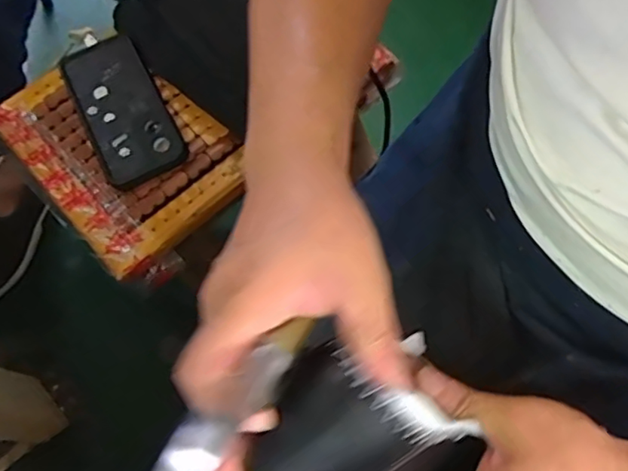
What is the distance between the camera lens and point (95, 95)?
2.029ft

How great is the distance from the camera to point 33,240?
1109 mm

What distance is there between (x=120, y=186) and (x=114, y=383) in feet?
1.842

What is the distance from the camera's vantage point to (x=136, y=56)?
2.109 feet

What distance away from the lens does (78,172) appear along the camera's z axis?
60.3cm

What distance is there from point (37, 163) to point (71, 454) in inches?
21.92

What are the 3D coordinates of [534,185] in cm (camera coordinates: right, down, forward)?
(11.8, -2.7, 29.7)

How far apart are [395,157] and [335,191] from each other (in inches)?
6.99

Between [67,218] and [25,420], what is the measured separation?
1.393 feet

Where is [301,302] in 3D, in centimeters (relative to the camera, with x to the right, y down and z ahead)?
(-0.5, 2.9, 25.1)

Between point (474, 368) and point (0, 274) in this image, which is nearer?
point (474, 368)

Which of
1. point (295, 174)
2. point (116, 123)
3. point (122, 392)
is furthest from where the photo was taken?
point (122, 392)

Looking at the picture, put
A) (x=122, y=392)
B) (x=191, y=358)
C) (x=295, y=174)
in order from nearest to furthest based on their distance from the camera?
(x=191, y=358)
(x=295, y=174)
(x=122, y=392)

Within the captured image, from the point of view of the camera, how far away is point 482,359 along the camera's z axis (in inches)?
15.83

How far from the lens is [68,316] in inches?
42.97

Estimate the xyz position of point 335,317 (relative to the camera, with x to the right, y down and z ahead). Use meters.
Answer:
(0.011, 0.039, 0.267)

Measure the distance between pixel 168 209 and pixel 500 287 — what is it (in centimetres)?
33.1

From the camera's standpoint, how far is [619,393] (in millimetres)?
336

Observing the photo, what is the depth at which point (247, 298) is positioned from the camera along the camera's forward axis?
0.242m

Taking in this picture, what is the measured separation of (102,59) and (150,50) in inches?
1.94

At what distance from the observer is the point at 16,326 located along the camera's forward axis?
106.6 centimetres

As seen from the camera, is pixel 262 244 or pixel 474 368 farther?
pixel 474 368

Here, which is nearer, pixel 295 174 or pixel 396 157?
pixel 295 174
